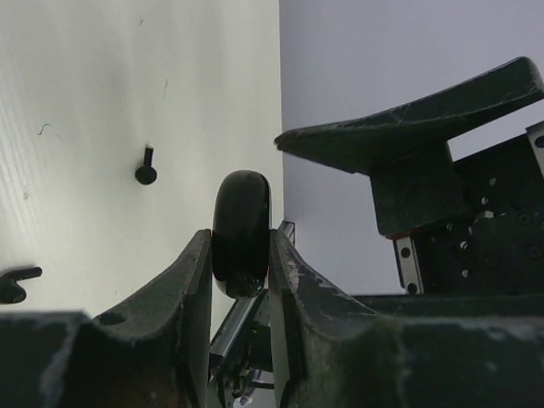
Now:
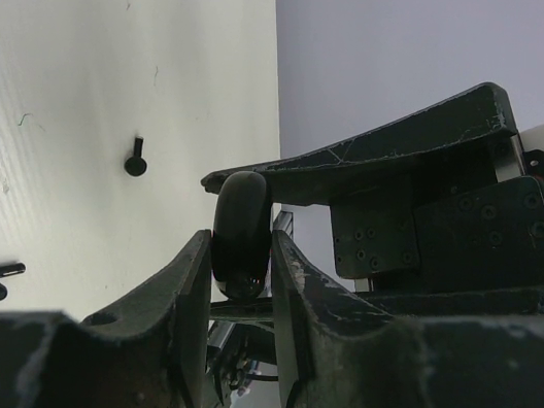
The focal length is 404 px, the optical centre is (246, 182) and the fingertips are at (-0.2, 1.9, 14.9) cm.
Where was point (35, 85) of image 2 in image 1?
[54, 96]
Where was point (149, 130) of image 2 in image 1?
[159, 140]
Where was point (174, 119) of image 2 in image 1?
[182, 129]
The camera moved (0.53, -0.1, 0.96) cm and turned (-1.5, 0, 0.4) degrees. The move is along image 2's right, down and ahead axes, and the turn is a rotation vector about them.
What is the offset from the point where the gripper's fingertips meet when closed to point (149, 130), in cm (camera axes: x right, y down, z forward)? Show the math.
Same point in image 1: (159, 140)
Lens distortion: small
Corrected for the turn = (159, 140) rotated by (1.5, 0, -0.4) degrees = (158, 130)
Parallax in x = 158 − 149 = 9 px, too small to triangulate
Estimated depth ≈ 33.1 cm
Right of the camera = (x − centre x) × depth ÷ focal length = (149 − 246) × 33.1 ÷ 404 = -7.9 cm
Down from the camera = (y − centre y) × depth ÷ focal length = (130 − 182) × 33.1 ÷ 404 = -4.3 cm
From the fingertips = (right, down, depth) − fingertips = (-7.9, -4.3, 33.1) − (-0.2, 1.9, 14.9) = (-7.7, -6.2, 18.2) cm
Between the fingers? no
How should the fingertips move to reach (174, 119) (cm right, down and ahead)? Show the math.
Same point in image 1: (182, 129)
Lens distortion: small
Corrected for the turn = (182, 129) rotated by (1.5, 0, -0.4) degrees = (181, 119)
Parallax in x = 181 − 174 = 7 px, too small to triangulate
Estimated depth ≈ 36.6 cm
Right of the camera = (x − centre x) × depth ÷ focal length = (174 − 246) × 36.6 ÷ 404 = -6.5 cm
Down from the camera = (y − centre y) × depth ÷ focal length = (119 − 182) × 36.6 ÷ 404 = -5.7 cm
From the fingertips = (right, down, depth) − fingertips = (-6.5, -5.7, 36.6) − (-0.2, 1.9, 14.9) = (-6.3, -7.6, 21.7) cm
Between the fingers? no
